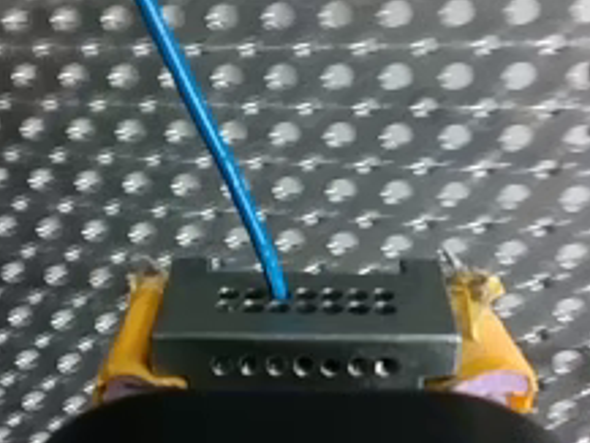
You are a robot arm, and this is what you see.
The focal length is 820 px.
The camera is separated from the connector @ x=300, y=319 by 11.4 cm.
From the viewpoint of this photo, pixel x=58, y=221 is 33.0 cm away.
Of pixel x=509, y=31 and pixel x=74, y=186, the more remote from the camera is pixel x=74, y=186.
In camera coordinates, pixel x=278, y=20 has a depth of 28.6 cm.
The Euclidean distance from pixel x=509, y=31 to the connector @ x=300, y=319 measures 18.5 cm.
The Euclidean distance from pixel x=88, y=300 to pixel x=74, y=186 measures 4.9 cm.
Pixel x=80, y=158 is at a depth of 32.0 cm.
